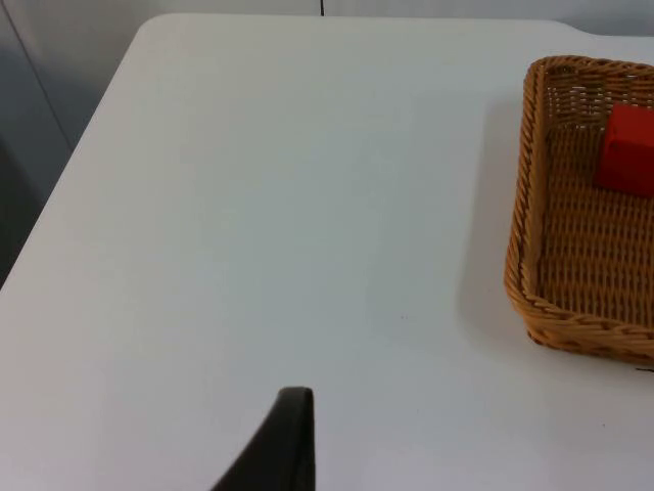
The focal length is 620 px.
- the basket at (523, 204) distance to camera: 0.449 m.
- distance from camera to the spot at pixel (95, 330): 0.471 m.
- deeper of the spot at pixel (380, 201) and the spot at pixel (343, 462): The spot at pixel (380, 201).
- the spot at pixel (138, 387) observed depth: 0.439 m.
